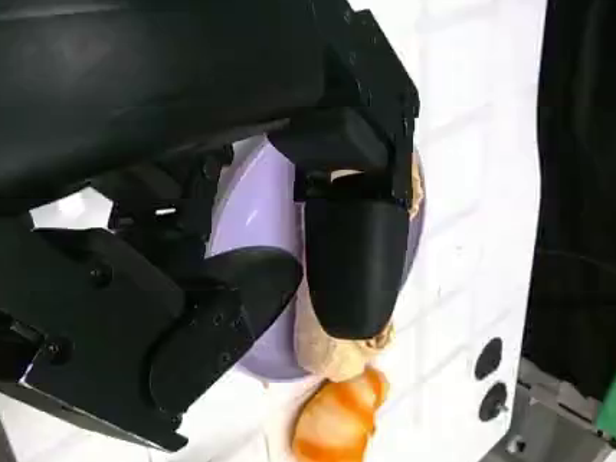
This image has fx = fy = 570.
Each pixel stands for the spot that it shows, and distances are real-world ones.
- measured distance the point at (582,89) to the point at (454,232): 50.8 cm.
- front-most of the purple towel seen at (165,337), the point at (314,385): Not visible.
